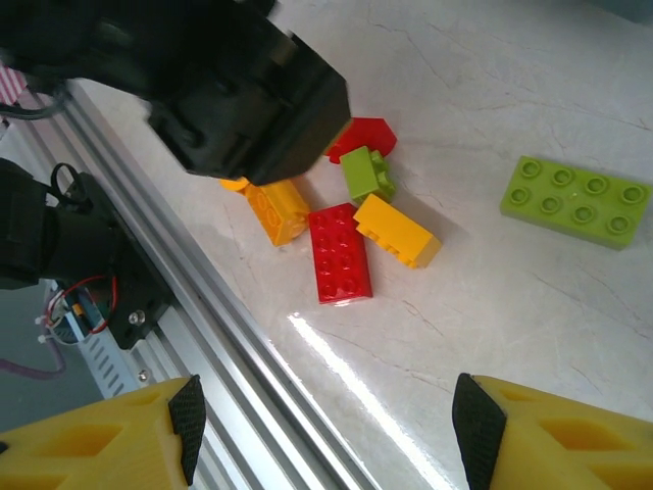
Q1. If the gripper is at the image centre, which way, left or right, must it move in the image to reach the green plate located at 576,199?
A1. right

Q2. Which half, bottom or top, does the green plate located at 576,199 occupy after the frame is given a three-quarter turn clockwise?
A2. top

